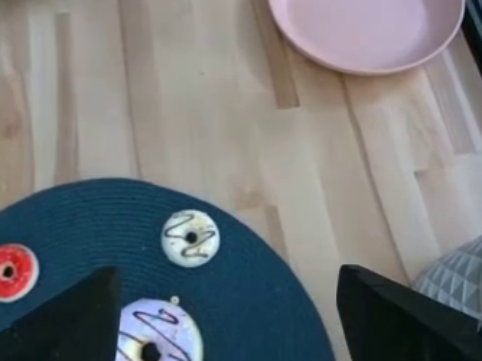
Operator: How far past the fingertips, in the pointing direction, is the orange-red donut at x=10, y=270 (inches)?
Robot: Around 10.3 inches.
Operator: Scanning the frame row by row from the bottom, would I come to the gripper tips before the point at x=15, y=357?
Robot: No.
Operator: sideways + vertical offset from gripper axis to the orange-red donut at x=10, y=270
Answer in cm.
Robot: Left by 16.8 centimetres; down by 13.3 centimetres.
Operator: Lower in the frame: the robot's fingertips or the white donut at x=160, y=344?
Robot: The white donut at x=160, y=344.
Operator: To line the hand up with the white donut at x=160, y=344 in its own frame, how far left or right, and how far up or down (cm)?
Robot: Left by 3.7 centimetres; down by 16.9 centimetres.
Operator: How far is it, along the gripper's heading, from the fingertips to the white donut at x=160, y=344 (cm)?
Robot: Around 21.0 centimetres.
